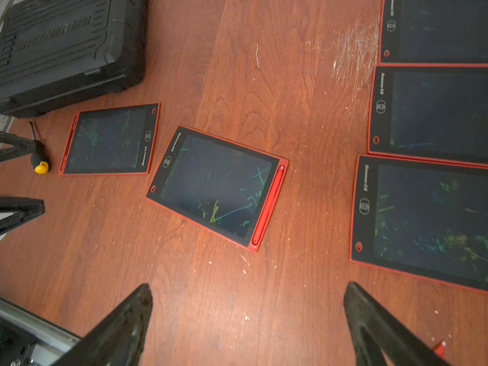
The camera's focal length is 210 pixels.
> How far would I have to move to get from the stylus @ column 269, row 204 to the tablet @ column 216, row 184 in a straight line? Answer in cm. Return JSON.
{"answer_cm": 9.4}
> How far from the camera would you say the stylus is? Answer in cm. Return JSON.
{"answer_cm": 32.0}
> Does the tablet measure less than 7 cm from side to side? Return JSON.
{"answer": false}
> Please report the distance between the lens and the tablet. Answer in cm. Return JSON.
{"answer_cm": 34.6}
